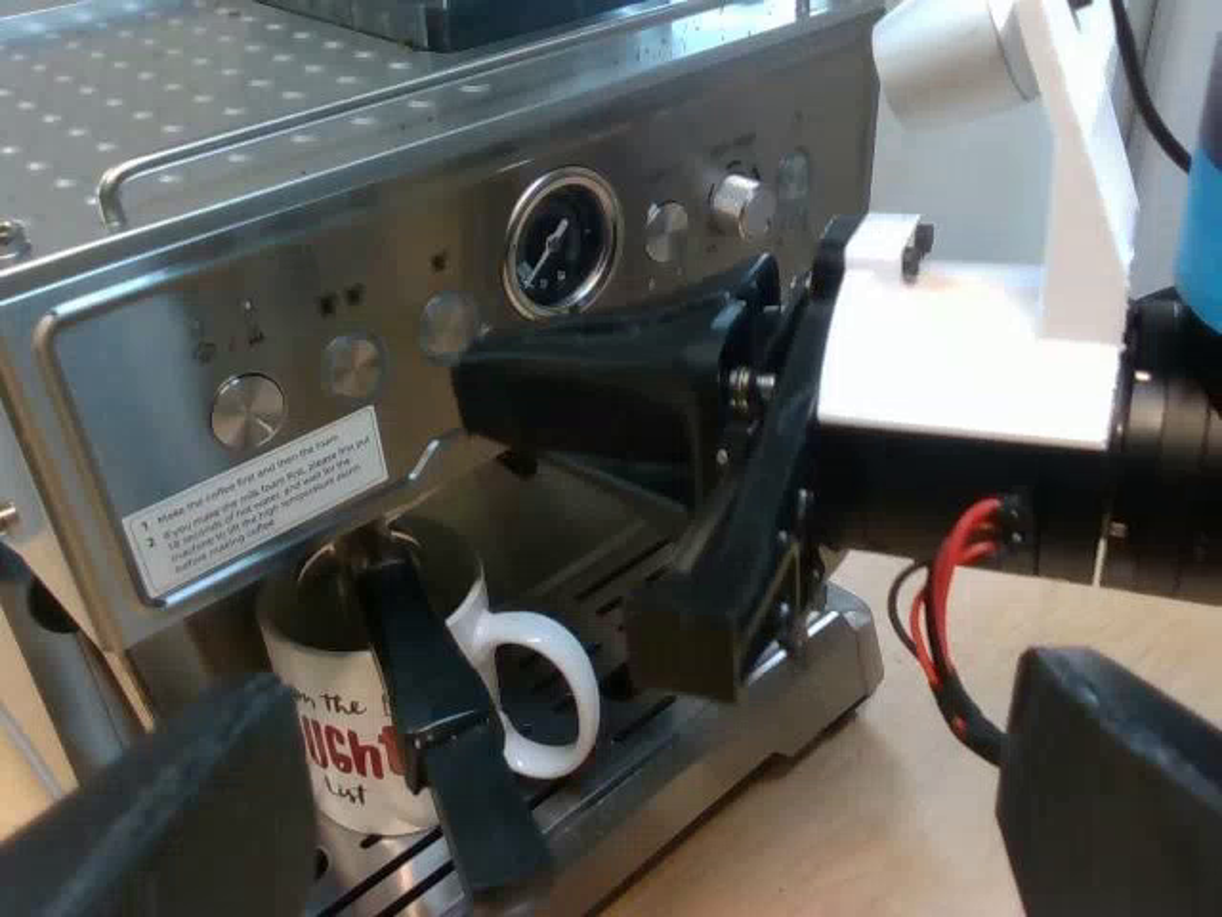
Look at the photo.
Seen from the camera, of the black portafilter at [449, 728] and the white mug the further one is the white mug.
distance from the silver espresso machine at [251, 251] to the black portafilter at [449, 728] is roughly thirteen centimetres
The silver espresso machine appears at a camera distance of twenty-six centimetres.
